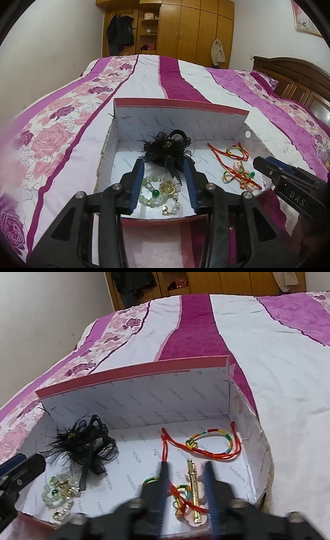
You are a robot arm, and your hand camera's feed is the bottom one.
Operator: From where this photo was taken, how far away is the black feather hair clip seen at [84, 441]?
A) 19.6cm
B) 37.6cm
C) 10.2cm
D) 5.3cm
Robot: A)
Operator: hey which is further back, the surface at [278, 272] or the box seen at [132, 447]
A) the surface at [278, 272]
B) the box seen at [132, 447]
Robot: A)
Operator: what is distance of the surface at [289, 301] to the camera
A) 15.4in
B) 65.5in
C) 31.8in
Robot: C)
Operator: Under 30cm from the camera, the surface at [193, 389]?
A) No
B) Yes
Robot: B)
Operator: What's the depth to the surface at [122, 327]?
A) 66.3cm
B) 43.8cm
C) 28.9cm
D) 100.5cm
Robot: D)
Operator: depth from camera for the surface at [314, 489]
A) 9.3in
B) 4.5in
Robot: B)
